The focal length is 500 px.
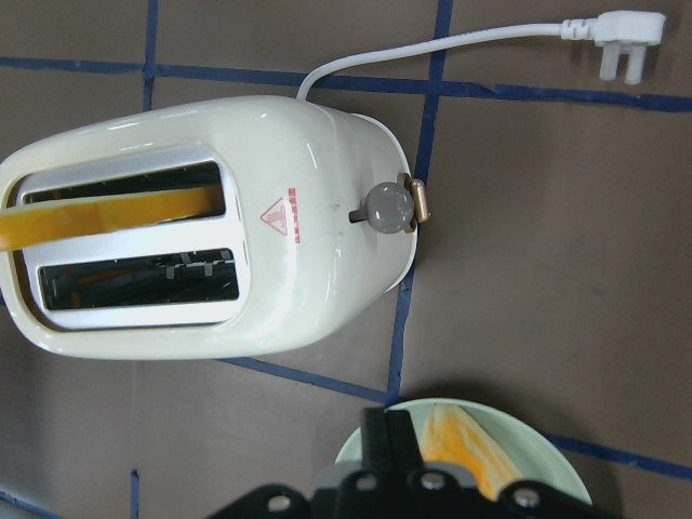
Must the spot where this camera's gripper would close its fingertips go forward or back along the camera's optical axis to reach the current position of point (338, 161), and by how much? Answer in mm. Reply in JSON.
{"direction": "forward", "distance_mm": 76}

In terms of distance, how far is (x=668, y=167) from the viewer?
31.5 cm

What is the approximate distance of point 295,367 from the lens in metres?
0.422

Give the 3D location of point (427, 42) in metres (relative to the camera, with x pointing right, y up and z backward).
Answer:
(0.052, 0.148, -0.347)

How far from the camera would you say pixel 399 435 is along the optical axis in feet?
0.454

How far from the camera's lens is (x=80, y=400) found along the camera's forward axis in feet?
1.669

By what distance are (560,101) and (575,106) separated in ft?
0.033

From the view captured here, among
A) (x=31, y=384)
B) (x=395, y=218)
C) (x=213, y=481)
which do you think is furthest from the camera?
(x=31, y=384)

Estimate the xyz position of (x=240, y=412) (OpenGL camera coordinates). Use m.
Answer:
(-0.100, -0.140, -0.447)

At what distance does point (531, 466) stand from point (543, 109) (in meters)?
0.252

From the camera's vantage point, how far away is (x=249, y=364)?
43.7cm

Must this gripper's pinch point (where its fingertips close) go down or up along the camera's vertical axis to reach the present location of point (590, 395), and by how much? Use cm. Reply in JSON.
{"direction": "down", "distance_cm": 3.8}

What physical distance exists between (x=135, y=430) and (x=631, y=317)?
450mm

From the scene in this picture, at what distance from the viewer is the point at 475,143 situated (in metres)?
0.350

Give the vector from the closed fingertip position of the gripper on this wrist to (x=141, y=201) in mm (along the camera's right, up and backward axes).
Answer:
(-106, 85, -65)

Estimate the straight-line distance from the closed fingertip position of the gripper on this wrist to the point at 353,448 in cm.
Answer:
25.3

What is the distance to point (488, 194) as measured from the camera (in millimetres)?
352

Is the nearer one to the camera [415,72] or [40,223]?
[40,223]

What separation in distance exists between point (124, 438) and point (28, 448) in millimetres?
141

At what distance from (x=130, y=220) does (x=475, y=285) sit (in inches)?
9.44

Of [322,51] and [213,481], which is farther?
[213,481]

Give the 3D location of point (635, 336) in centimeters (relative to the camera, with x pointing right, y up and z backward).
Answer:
(19.0, -5.4, -33.6)

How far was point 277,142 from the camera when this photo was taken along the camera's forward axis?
224 millimetres

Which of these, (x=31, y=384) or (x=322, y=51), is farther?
(x=31, y=384)

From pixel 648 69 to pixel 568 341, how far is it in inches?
7.22

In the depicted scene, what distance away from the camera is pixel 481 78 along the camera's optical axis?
1.124 feet

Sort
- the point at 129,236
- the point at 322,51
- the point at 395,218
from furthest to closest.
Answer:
1. the point at 322,51
2. the point at 129,236
3. the point at 395,218
